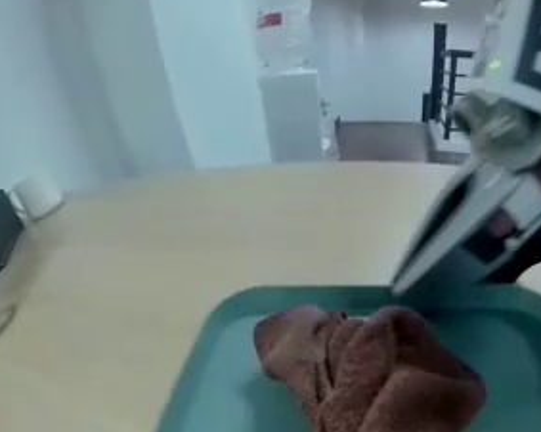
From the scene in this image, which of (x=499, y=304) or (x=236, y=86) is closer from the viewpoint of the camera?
(x=499, y=304)

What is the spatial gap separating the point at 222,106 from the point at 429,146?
8.746 ft

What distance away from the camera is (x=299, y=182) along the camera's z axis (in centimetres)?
39.9

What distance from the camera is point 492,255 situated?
0.121 meters

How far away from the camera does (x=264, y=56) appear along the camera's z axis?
1.497 meters

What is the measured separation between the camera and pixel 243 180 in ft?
1.471

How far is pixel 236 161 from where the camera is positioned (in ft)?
4.199

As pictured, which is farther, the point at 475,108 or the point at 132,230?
the point at 132,230

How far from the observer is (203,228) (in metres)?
0.342

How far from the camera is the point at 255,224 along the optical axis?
322 mm

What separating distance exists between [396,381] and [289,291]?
117 millimetres

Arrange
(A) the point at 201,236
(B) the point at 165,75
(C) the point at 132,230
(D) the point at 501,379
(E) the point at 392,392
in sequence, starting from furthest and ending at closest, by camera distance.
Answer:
(B) the point at 165,75 → (C) the point at 132,230 → (A) the point at 201,236 → (D) the point at 501,379 → (E) the point at 392,392

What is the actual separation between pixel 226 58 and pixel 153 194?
0.902 meters

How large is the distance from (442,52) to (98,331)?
4.002m

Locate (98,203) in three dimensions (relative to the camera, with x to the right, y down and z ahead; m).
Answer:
(-0.324, -0.036, 0.549)

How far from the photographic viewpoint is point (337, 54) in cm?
382.5

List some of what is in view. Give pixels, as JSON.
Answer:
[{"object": "bunched brown cloth", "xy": [377, 394]}]

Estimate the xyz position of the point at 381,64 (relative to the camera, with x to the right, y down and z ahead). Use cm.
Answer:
(136.6, -214.1, 373.5)
